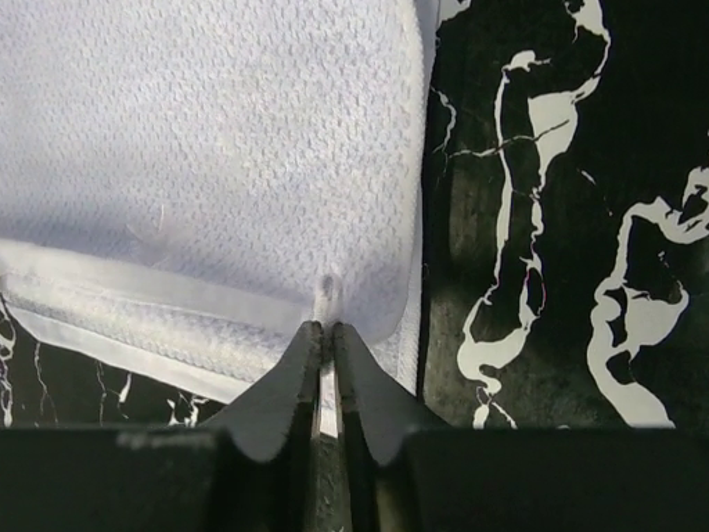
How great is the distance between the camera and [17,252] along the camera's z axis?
0.732ft

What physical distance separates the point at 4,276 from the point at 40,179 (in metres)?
0.053

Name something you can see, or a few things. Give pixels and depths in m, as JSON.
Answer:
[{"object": "towel", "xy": [190, 108], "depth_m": 0.204}]

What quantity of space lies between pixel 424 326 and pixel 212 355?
0.259ft

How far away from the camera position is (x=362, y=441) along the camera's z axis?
2.94 inches

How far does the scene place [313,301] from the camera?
0.577ft

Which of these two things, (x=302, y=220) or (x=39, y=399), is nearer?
(x=302, y=220)

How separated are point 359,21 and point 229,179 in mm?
72

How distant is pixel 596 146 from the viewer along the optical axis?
15.3 cm

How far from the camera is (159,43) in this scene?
0.674ft

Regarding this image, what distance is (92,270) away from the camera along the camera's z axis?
0.209 meters

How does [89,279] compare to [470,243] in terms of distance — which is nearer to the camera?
[470,243]

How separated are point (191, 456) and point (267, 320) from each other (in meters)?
0.152

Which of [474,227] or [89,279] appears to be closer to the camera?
[474,227]

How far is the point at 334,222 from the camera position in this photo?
17.3 cm

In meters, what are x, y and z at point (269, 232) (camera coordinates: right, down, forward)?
(-0.030, -0.012, 0.188)

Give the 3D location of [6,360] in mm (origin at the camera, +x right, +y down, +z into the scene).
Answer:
(-209, 57, 314)

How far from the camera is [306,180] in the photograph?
0.177 metres
